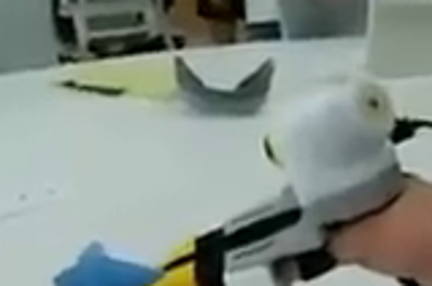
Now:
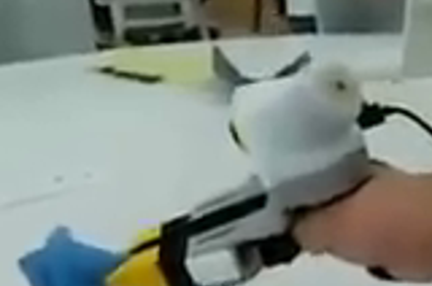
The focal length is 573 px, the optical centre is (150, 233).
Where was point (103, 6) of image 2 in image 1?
[67, 18]
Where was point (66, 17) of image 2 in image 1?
[29, 30]
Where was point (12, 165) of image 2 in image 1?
out of view
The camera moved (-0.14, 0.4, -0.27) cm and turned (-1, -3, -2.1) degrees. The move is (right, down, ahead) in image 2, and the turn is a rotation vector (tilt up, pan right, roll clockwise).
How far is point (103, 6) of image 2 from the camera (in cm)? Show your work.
Same point in image 1: (67, 18)
Lens distortion: too large to triangulate
Estimated depth ≈ 308.5 cm
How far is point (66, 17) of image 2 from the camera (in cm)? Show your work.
Same point in image 1: (29, 30)
Lens distortion: too large to triangulate
Estimated depth ≈ 125.1 cm
